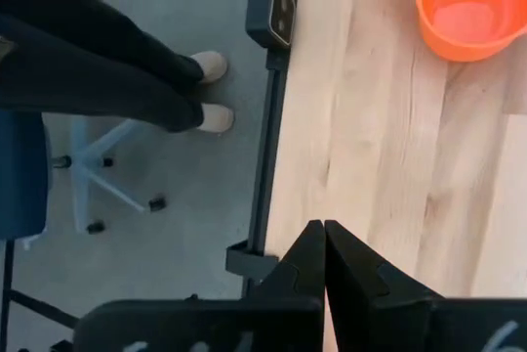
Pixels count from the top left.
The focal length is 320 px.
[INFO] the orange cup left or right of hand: Right
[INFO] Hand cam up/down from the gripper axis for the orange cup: Up
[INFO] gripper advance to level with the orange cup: 0.200 m
